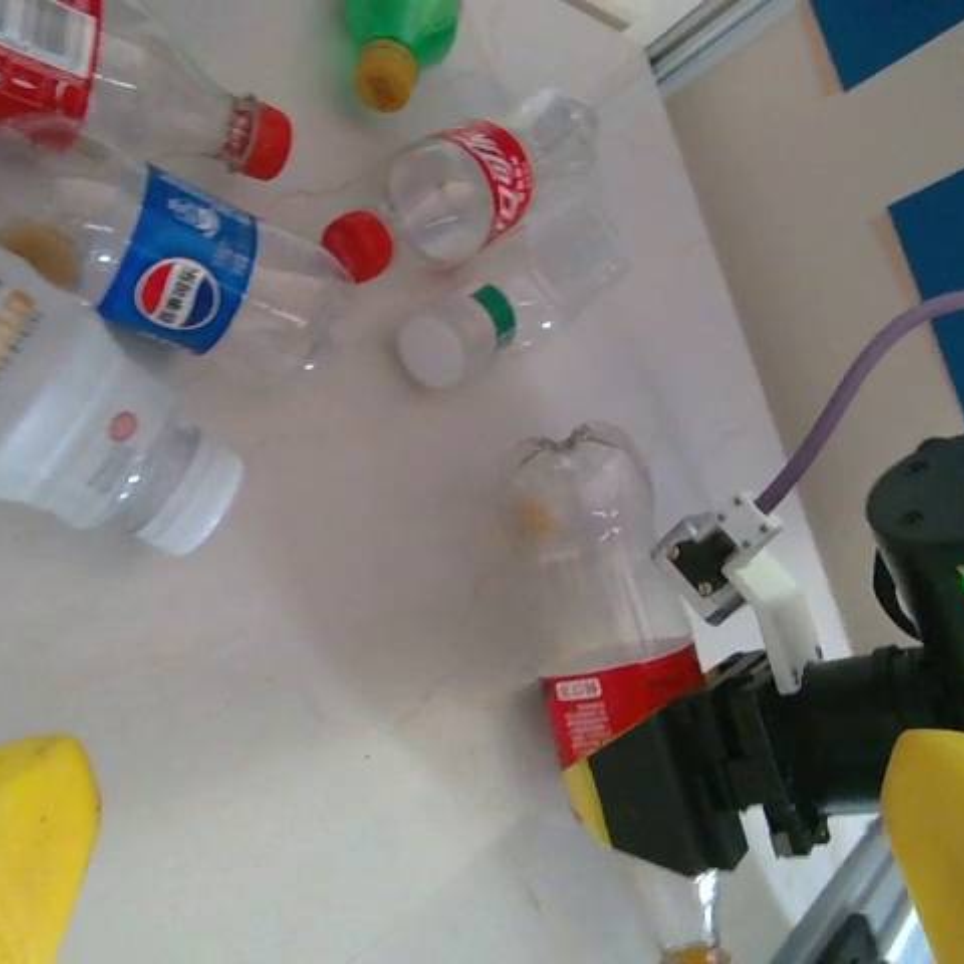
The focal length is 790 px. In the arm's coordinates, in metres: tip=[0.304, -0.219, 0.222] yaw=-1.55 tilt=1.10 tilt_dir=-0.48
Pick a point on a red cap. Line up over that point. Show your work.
Red cap: pixel (360, 239)
Going straight down, the gripper lands at: (6, 823)
Gap right in the picture ≈ 0.075 m
Gap up in the picture ≈ 0.236 m
Picture right, in the arm's axes = (cos(yaw), sin(yaw)) = (cos(-1.55), sin(-1.55)) = (0.021, -1.000)
Picture up, in the arm's axes = (-sin(yaw), cos(yaw)) = (1.000, 0.021)
Move = gap right · picture right + gap up · picture up = 0.075 · (0.021, -1.000) + 0.236 · (1.000, 0.021) = (0.238, -0.070) m
New position = tip + move = (0.304, -0.219) + (0.238, -0.070) = (0.542, -0.289) m
Length of the move = √(0.238² + (-0.070)²) = 0.248 m
Lined up before moving (within 0.02 m)? 0.248 ≥ 0.02, so no
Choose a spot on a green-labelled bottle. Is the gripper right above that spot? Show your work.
Green-labelled bottle: pixel (404, 39)
Going straight down, the gripper lands at: (6, 823)
Gap right in the picture ≈ 0.087 m
Gap up in the picture ≈ 0.374 m
Picture right, in the arm's axes = (cos(yaw), sin(yaw)) = (cos(-1.55), sin(-1.55)) = (0.021, -1.000)
Picture up, in the arm's axes = (-sin(yaw), cos(yaw)) = (1.000, 0.021)
Move = gap right · picture right + gap up · picture up = 0.087 · (0.021, -1.000) + 0.374 · (1.000, 0.021) = (0.376, -0.079) m
New position = tip + move = (0.304, -0.219) + (0.376, -0.079) = (0.680, -0.298) m
Length of the move = √(0.376² + (-0.079)²) = 0.384 m
Lined up (within 0.02 m)? 0.384 ≥ 0.02, so no
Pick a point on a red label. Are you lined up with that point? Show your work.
Red label: pixel (499, 151)
Going straight down, the gripper lands at: (6, 823)
Gap right in the picture ≈ 0.137 m
Gap up in the picture ≈ 0.315 m
Picture right, in the arm's axes = (cos(yaw), sin(yaw)) = (cos(-1.55), sin(-1.55)) = (0.021, -1.000)
Picture up, in the arm's axes = (-sin(yaw), cos(yaw)) = (1.000, 0.021)
Move = gap right · picture right + gap up · picture up = 0.137 · (0.021, -1.000) + 0.315 · (1.000, 0.021) = (0.318, -0.130) m
New position = tip + move = (0.304, -0.219) + (0.318, -0.130) = (0.622, -0.349) m
Length of the move = √(0.318² + (-0.130)²) = 0.344 m
Lined up (within 0.02 m)? 0.344 ≥ 0.02, so no
